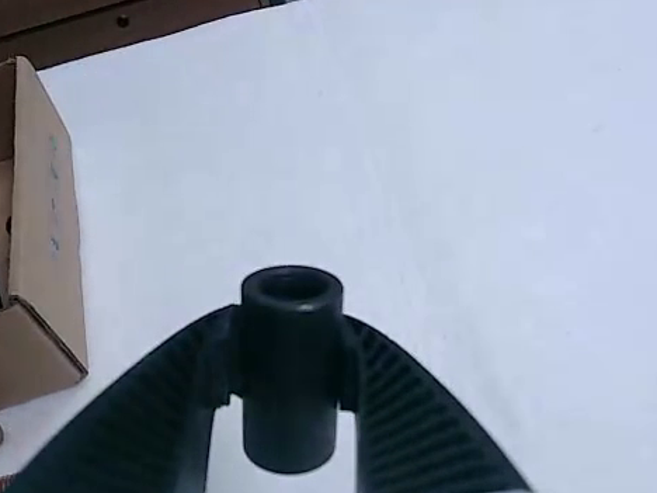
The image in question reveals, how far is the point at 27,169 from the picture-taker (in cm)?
22.4

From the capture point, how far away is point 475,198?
0.817 feet

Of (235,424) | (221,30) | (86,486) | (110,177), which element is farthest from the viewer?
(221,30)

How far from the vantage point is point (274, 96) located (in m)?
0.305

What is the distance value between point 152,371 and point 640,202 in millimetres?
195

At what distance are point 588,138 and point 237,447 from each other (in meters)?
0.179

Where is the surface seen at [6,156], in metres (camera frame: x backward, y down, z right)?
(-0.300, -0.043, -0.156)

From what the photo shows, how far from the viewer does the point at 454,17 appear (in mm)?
321

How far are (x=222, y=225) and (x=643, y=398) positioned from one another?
161 mm

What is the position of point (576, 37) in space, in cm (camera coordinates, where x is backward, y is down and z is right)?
(-29.8, -9.6, 11.4)

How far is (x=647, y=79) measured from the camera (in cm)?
27.4

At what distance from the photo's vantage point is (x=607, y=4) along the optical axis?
0.309 m

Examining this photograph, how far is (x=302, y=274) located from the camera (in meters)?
0.131

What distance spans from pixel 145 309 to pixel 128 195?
0.064m

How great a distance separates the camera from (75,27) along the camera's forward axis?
88.2cm

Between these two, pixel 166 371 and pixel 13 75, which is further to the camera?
pixel 13 75

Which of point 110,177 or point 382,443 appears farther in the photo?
point 110,177

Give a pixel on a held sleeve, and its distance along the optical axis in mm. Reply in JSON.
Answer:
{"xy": [291, 379], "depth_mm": 120}
